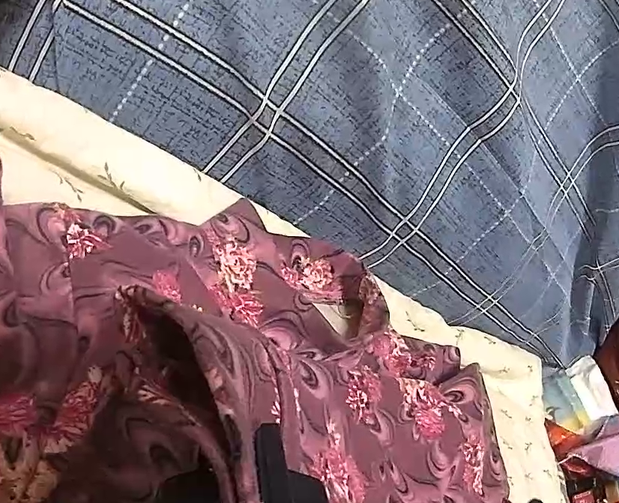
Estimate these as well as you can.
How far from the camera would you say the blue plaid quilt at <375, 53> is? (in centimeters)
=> 27 cm.
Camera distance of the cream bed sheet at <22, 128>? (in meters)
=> 0.21 m.
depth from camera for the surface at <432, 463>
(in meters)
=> 0.29 m.
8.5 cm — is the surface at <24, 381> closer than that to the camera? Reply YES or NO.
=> NO.
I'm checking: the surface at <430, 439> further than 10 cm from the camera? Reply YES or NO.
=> YES.
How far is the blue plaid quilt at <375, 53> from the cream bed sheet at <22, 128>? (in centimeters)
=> 21 cm.
